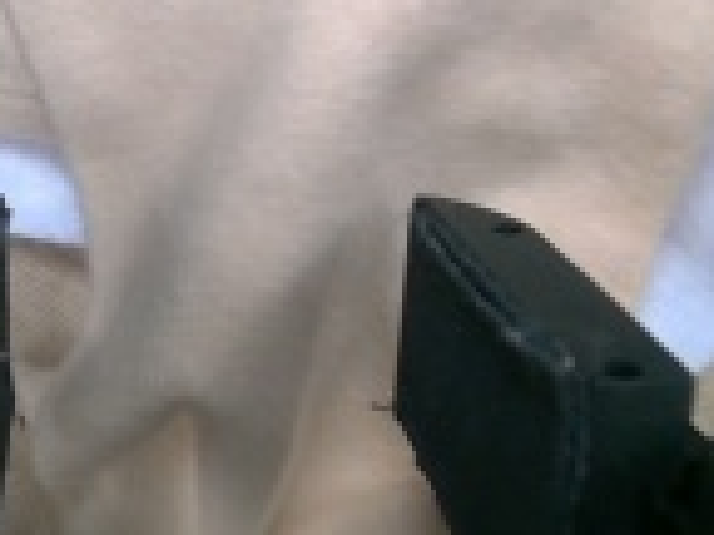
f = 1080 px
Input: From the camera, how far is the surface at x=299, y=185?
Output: about 11.2 centimeters
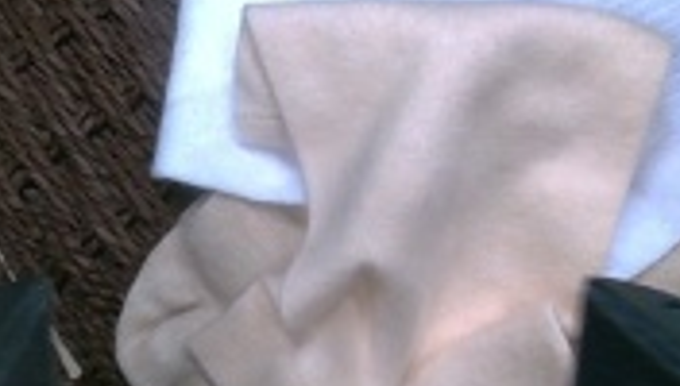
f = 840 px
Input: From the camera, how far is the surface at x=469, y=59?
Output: about 16.3 centimeters
